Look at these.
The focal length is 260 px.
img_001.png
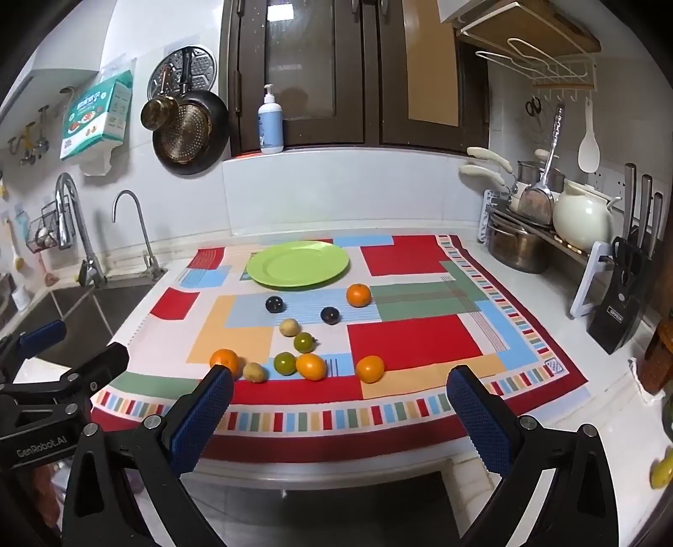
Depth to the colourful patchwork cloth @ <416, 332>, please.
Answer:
Somewhere near 37.3 centimeters.
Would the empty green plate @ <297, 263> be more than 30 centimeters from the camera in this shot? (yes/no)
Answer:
yes
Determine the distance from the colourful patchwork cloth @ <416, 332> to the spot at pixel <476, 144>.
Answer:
Somewhere around 64.2 centimeters.
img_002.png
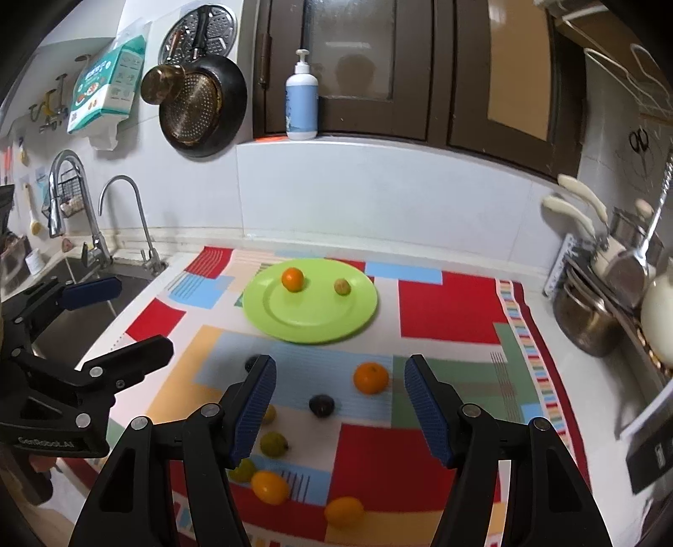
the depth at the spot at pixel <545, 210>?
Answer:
Roughly 39.5 centimeters from the viewpoint.
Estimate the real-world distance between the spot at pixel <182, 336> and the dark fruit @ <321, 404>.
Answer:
Looks like 24.8 centimeters.
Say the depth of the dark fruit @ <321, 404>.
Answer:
Maybe 25.6 centimeters.
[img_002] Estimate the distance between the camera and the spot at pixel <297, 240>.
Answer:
It's 52.7 centimeters away.
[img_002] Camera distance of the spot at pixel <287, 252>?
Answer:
The camera is 52.7 centimeters from the spot at pixel <287, 252>.
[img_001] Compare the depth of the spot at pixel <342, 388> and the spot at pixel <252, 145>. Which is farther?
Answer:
Looks like the spot at pixel <252, 145>.
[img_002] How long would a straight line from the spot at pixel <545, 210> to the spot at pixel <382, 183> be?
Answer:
The distance is about 35.3 centimeters.
